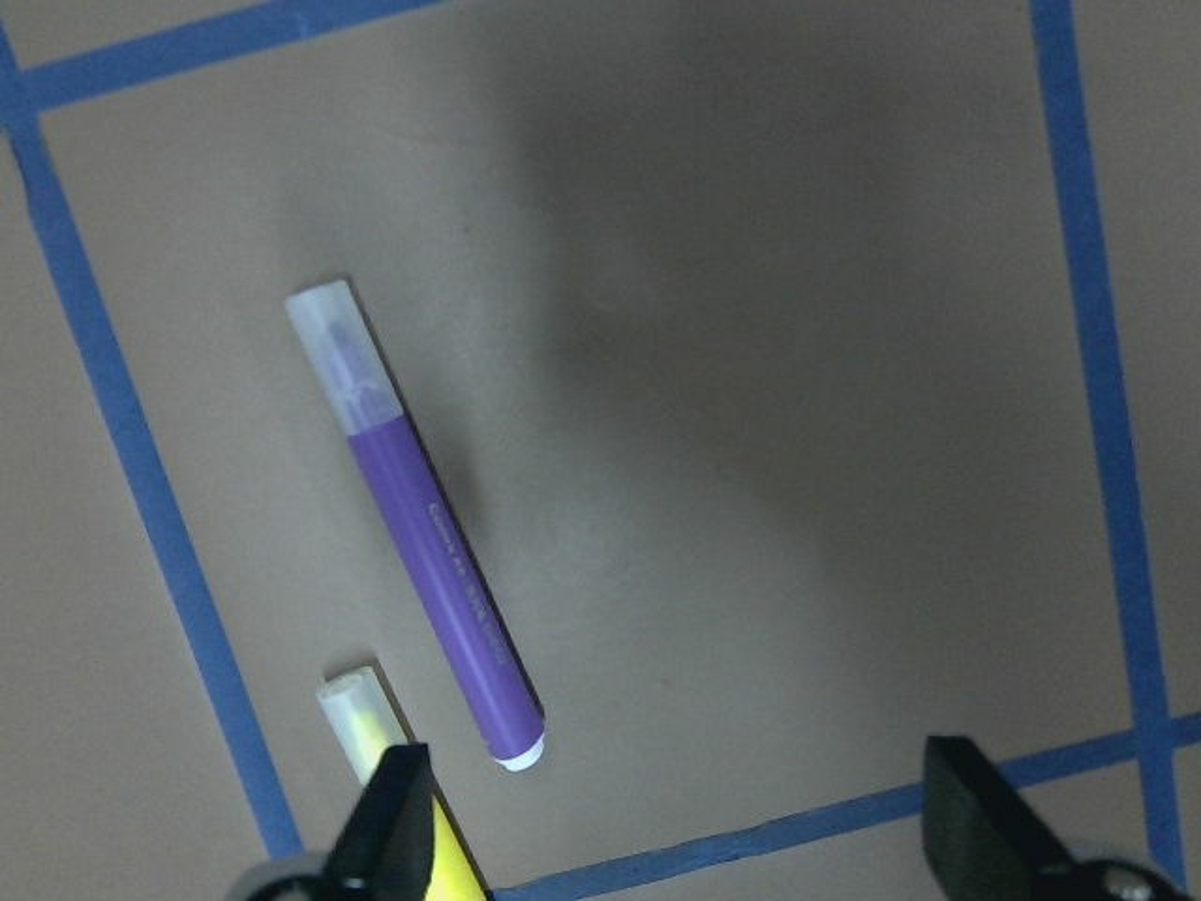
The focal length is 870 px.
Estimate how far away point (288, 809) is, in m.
0.22
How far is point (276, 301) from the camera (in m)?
0.20
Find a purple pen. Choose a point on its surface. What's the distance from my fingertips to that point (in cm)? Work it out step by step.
Where the fingertips would meet: pixel (673, 766), depth: about 16.0 cm
Purple pen: pixel (327, 320), depth: about 20.2 cm
Forward = object depth - fingertip depth = 20.2 - 16.0 = 4.2 cm
Right of the fingertips: about -7.7 cm
Down from the fingertips: about -8.9 cm
Straight-line distance = sqrt(forward^2 + right^2 + down^2) = sqrt(4.2^2 + (-7.7)^2 + (-8.9)^2) = 12.5 cm
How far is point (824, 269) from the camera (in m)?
0.21
